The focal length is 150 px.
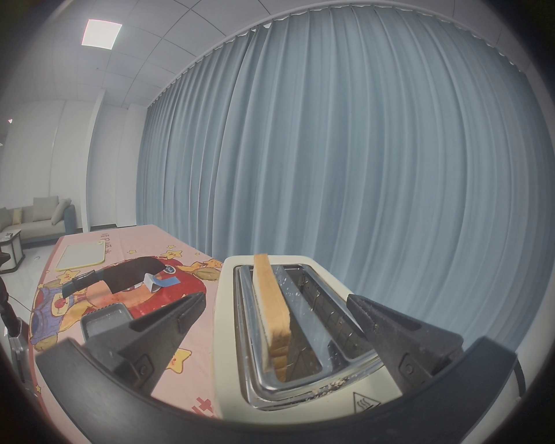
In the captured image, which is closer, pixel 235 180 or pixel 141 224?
pixel 235 180

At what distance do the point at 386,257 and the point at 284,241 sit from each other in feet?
1.894

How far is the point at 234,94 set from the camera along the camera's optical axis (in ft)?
3.214

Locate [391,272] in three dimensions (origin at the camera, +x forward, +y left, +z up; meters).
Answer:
(0.639, -0.588, -0.263)

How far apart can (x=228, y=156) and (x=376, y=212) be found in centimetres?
106.5

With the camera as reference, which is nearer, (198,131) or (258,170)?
(258,170)

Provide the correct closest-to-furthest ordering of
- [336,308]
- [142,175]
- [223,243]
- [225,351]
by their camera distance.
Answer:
[225,351], [336,308], [223,243], [142,175]

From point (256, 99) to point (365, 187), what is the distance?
986mm

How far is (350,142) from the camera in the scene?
724mm

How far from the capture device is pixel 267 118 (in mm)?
884

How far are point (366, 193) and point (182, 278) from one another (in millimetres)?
824

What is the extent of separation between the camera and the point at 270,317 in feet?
0.237

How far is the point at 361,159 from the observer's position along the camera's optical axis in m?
0.672

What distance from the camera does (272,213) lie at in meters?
0.954

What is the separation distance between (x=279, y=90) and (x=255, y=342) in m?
1.227

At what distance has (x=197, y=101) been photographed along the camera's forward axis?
127.5 cm

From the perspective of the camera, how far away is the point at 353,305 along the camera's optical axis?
3.29 inches

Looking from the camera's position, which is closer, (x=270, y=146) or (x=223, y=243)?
(x=270, y=146)

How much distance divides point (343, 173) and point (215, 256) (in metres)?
1.134

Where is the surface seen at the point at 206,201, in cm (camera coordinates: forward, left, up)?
(123.7, 62.2, 18.2)

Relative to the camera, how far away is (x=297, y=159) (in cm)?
82.7

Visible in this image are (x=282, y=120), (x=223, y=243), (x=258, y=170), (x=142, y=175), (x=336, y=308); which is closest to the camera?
(x=336, y=308)

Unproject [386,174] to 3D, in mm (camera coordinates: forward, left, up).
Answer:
(640, -554, 240)
